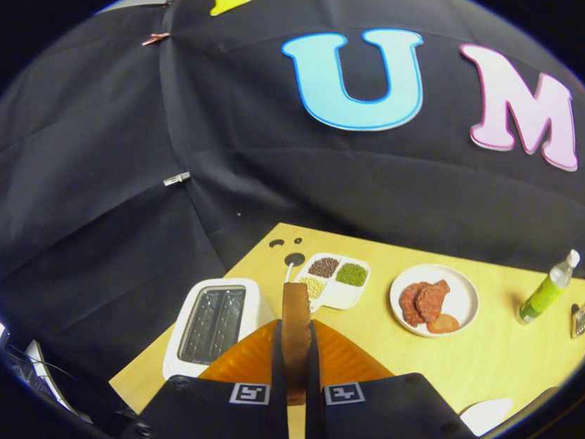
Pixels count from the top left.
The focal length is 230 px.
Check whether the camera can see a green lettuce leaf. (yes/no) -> No.
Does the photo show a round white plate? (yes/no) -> Yes.
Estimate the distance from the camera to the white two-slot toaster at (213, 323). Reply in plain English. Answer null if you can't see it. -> The scene depth at the white two-slot toaster at (213, 323) is 276 mm.
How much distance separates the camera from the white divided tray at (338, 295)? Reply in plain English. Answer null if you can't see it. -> From the lens, the white divided tray at (338, 295) is about 460 mm away.
